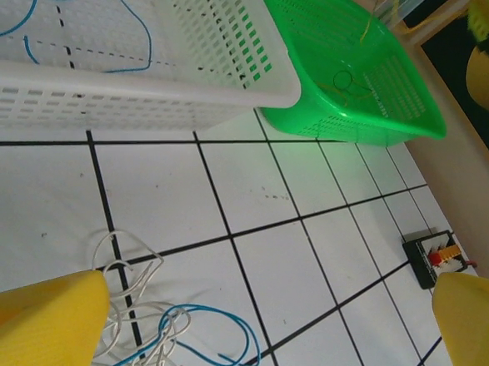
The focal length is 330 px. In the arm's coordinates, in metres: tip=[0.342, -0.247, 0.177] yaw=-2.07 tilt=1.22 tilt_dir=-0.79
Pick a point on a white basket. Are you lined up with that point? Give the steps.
White basket: pixel (221, 62)
Going straight down, the gripper lands at: (98, 358)
Gap right in the picture: about 0.026 m
Gap up in the picture: about 0.263 m
Picture right, in the arm's axes = (cos(yaw), sin(yaw)) = (cos(-2.07), sin(-2.07)) = (-0.479, -0.878)
Picture up, in the arm's axes = (-sin(yaw), cos(yaw)) = (0.878, -0.479)
Move = gap right * picture right + gap up * picture up = 0.026 * (-0.479, -0.878) + 0.263 * (0.878, -0.479) = (0.218, -0.149) m
Goal = tip + move = (0.342, -0.247) + (0.218, -0.149) = (0.560, -0.396) m
Length of the move = sqrt(0.218^2 + (-0.149)^2) = 0.264 m
Lined up (within 0.02 m)? 0.264 >= 0.02, so no
